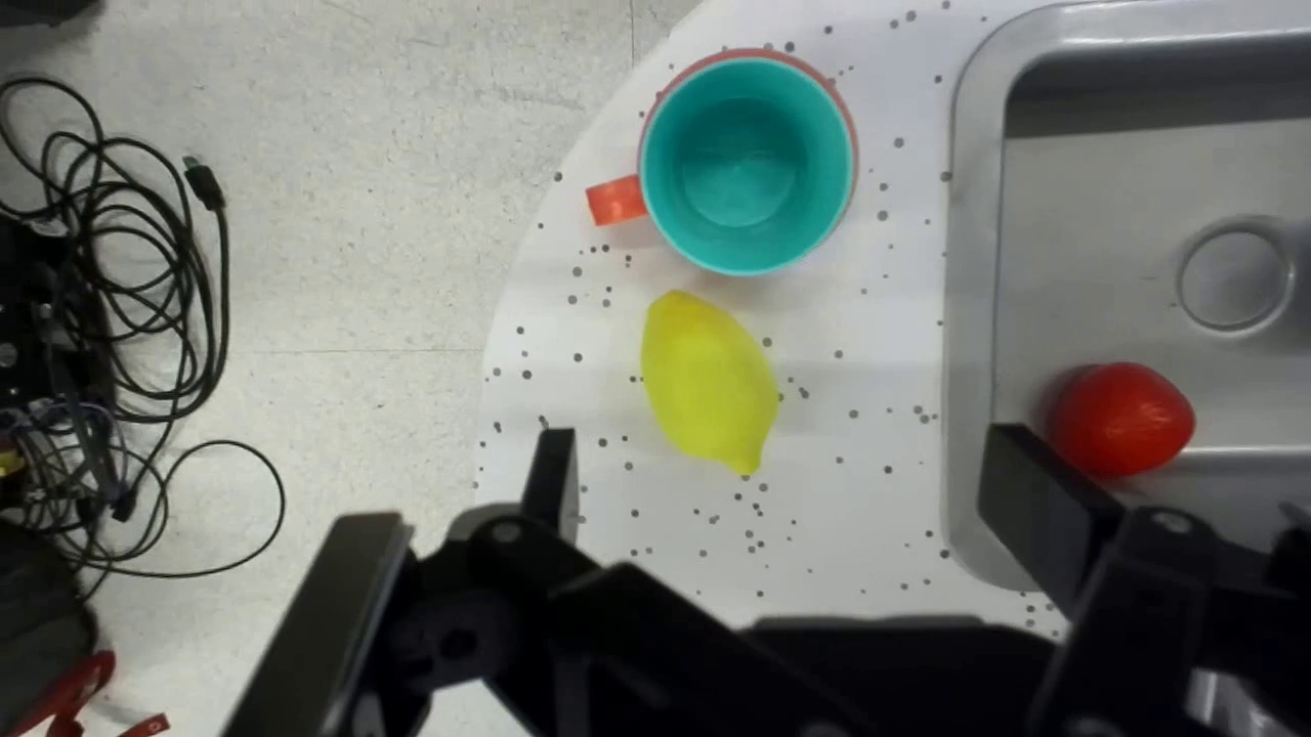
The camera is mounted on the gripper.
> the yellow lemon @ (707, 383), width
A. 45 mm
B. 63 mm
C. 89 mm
A
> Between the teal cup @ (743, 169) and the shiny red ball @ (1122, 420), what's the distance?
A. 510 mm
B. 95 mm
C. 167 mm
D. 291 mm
C
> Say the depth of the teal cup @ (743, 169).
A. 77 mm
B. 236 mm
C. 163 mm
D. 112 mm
B
